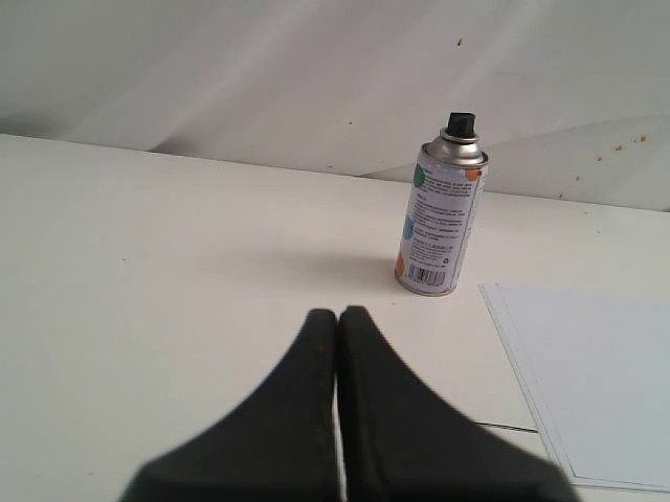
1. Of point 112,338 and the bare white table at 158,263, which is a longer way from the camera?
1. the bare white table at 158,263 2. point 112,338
1.
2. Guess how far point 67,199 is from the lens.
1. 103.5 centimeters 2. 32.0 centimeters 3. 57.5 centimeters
3.
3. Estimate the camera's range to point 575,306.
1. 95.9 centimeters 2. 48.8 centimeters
2.
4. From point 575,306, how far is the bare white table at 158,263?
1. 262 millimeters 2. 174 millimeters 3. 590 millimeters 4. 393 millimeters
4.
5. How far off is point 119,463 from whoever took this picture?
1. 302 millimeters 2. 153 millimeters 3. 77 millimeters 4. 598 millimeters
1.
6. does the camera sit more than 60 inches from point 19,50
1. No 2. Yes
1.
